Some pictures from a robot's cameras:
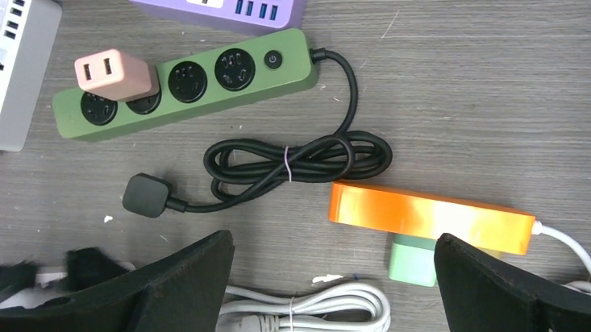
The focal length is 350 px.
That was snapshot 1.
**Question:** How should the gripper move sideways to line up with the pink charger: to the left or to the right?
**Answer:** left

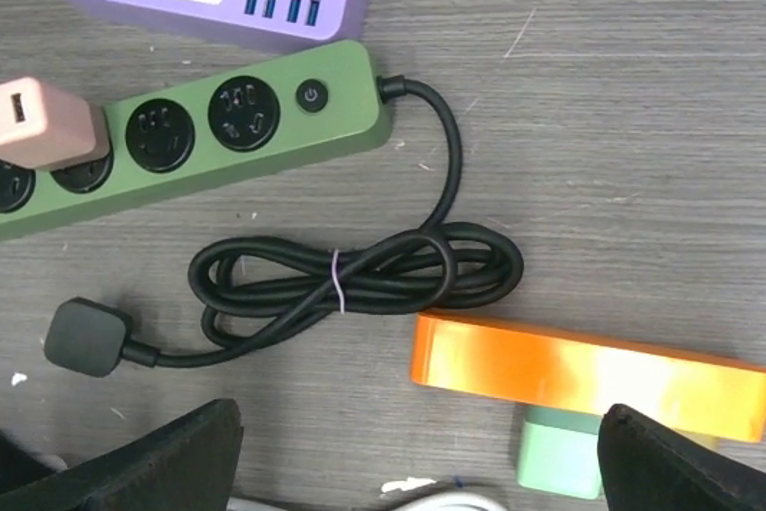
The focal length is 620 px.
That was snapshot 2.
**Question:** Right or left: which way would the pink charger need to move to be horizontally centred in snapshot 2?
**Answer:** right

